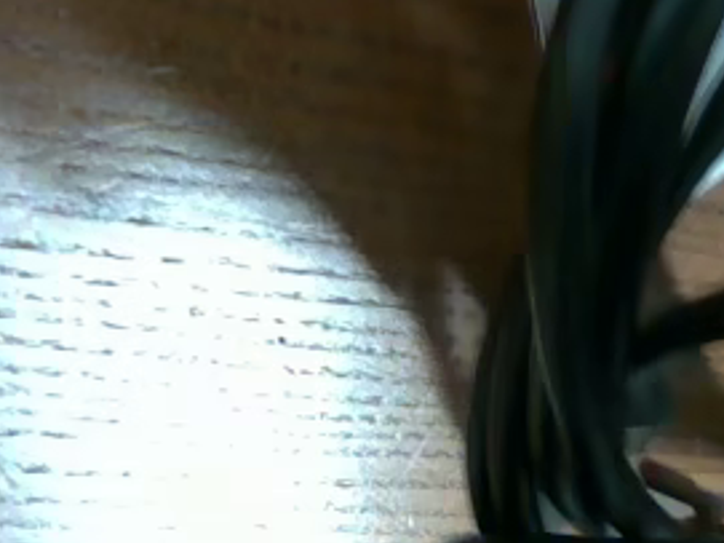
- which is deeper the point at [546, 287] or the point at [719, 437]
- The point at [719, 437].
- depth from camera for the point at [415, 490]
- 5.1 inches.
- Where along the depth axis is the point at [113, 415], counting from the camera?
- 4.5 inches.
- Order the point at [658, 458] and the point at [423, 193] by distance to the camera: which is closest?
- The point at [423, 193].
